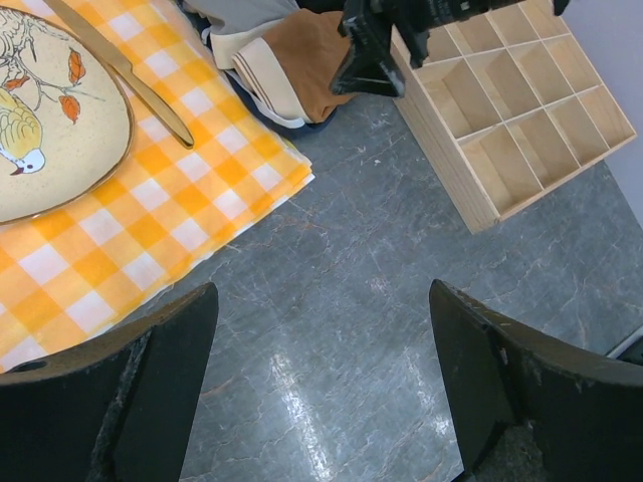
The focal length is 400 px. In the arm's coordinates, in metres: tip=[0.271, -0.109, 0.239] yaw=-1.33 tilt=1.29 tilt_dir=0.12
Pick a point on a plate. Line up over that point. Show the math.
Plate: at (65, 110)
Where the gripper would land: (226, 355)
Offset right in the image ~ -0.162 m
Offset up in the image ~ 0.199 m
Image right, in the arm's axes = (cos(yaw), sin(yaw)) = (cos(-1.33), sin(-1.33)) = (0.238, -0.971)
Image up, in the arm's axes = (-sin(yaw), cos(yaw)) = (0.971, 0.238)
Move = offset right * image right + offset up * image up = -0.162 * (0.238, -0.971) + 0.199 * (0.971, 0.238) = (0.155, 0.205) m
Goal = tip + move = (0.271, -0.109) + (0.155, 0.205) = (0.426, 0.096) m
Distance to move = sqrt(0.155**2 + 0.205**2) = 0.257 m
Lined up before moving (within 0.02 m)? 0.257 >= 0.02, so no
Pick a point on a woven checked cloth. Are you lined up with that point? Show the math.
Woven checked cloth: at (78, 265)
Where the gripper would land: (226, 355)
Offset right in the image ~ -0.125 m
Offset up in the image ~ 0.064 m
Image right, in the arm's axes = (cos(yaw), sin(yaw)) = (cos(-1.33), sin(-1.33)) = (0.238, -0.971)
Image up, in the arm's axes = (-sin(yaw), cos(yaw)) = (0.971, 0.238)
Move = offset right * image right + offset up * image up = -0.125 * (0.238, -0.971) + 0.064 * (0.971, 0.238) = (0.032, 0.137) m
Goal = tip + move = (0.271, -0.109) + (0.032, 0.137) = (0.303, 0.028) m
Distance to move = sqrt(0.032**2 + 0.137**2) = 0.141 m
Lined up (within 0.02 m)? 0.141 >= 0.02, so no
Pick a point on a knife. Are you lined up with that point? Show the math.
Knife: at (103, 49)
Where the gripper would land: (226, 355)
Offset right in the image ~ -0.148 m
Offset up in the image ~ 0.280 m
Image right, in the arm's axes = (cos(yaw), sin(yaw)) = (cos(-1.33), sin(-1.33)) = (0.238, -0.971)
Image up, in the arm's axes = (-sin(yaw), cos(yaw)) = (0.971, 0.238)
Move = offset right * image right + offset up * image up = -0.148 * (0.238, -0.971) + 0.280 * (0.971, 0.238) = (0.237, 0.210) m
Goal = tip + move = (0.271, -0.109) + (0.237, 0.210) = (0.508, 0.101) m
Distance to move = sqrt(0.237**2 + 0.210**2) = 0.317 m
Lined up (within 0.02 m)? 0.317 >= 0.02, so no
